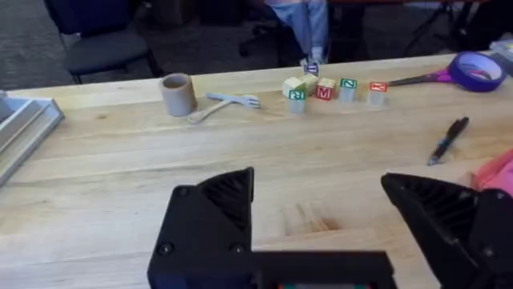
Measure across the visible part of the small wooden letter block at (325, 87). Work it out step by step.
Real size: about 3.8 cm
Endpoints: (323, 99), (327, 79)
Apparent size = sqrt((327 - 323)^2 + (99 - 79)^2) = 20 px
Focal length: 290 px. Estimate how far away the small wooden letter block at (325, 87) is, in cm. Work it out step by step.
Distance = focal length * real size / apparent size = 290 * 3.8 / 20 = 55.1 cm
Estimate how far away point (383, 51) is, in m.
2.321
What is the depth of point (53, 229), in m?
0.391
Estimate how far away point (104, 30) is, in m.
1.852
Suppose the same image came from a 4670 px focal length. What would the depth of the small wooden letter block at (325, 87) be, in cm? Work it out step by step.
Distance = focal length * real size / apparent size = 4670 * 3.8 / 20 = 887.3 cm
